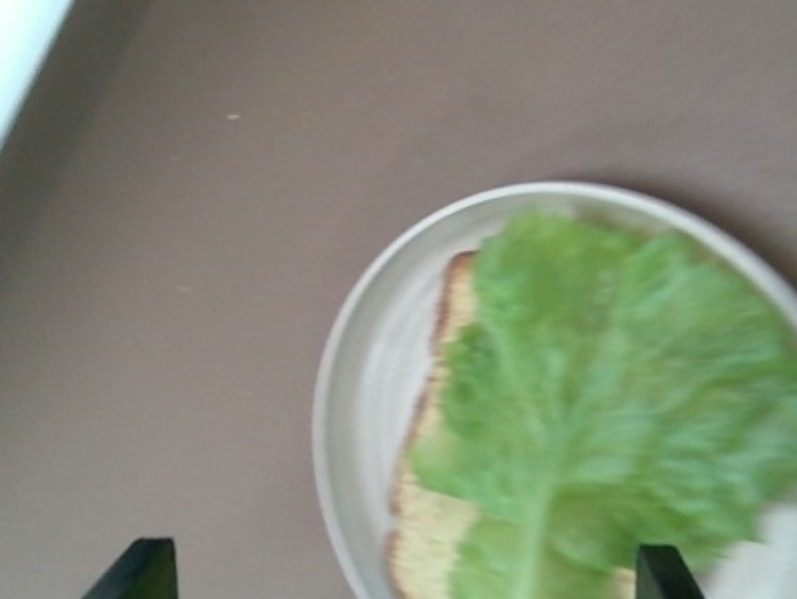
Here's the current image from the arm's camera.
The planar move that aligns the end effector with the lettuce seen at (634, 403) is 6.1 cm to the right and 1.4 cm up.
Depth-wise, along the approach, the lettuce seen at (634, 403) lies in front of the fingers by 6.8 cm.
